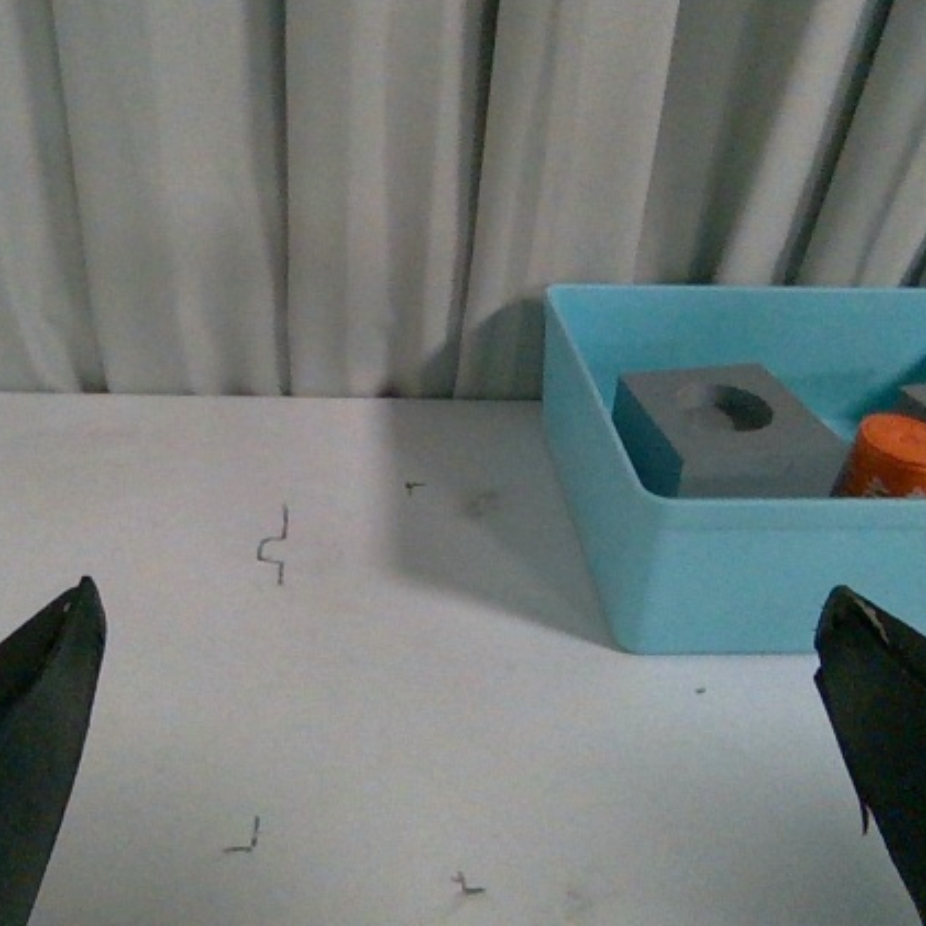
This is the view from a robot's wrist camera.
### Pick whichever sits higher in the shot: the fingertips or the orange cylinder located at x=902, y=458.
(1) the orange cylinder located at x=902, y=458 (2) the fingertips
1

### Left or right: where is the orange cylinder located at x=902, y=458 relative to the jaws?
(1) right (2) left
1

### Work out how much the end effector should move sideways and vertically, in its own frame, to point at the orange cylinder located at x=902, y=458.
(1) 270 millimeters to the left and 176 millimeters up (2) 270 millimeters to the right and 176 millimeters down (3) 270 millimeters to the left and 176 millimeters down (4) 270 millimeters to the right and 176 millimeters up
2

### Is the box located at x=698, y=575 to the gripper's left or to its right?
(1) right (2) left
1

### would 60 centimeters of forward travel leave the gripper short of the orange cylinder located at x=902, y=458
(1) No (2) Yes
1

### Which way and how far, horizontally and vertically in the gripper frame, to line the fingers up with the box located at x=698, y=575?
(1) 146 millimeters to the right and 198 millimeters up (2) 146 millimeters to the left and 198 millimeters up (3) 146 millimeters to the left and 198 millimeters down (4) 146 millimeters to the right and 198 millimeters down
4

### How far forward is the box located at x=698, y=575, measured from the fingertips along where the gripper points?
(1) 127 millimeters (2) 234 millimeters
2

